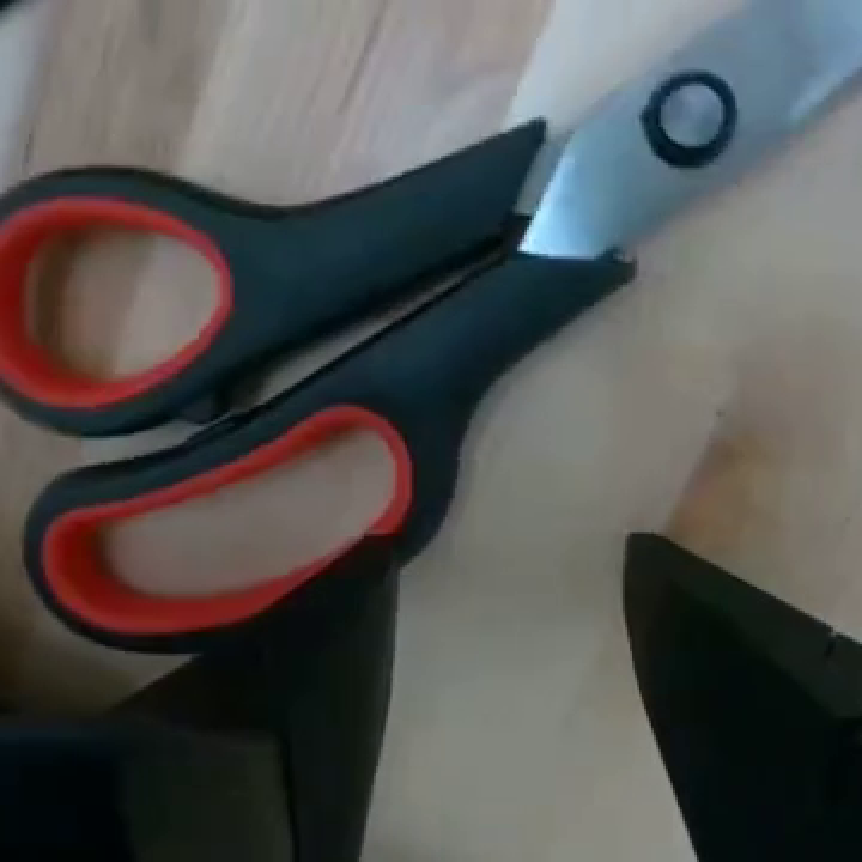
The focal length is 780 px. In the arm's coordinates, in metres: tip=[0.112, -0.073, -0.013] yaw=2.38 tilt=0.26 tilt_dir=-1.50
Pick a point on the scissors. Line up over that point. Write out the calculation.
Scissors: pixel (274, 360)
Spot straight below the gripper: (520, 564)
Gap right in the image ≈ -0.037 m
Gap up in the image ≈ 0.030 m
Image right, in the arm's axes = (cos(yaw), sin(yaw)) = (cos(2.38), sin(2.38)) = (-0.724, 0.690)
Image up, in the arm's axes = (-sin(yaw), cos(yaw)) = (-0.690, -0.724)
Move = gap right × image right + gap up × image up = -0.037 × (-0.724, 0.690) + 0.030 × (-0.690, -0.724) = (0.006, -0.047) m
Goal = tip + move = (0.112, -0.073) + (0.006, -0.047) = (0.118, -0.120) m
Length of the move = √(0.006² + (-0.047)²) = 0.047 m
Lined up already (within 0.02 m)? 0.047 ≥ 0.02, so no
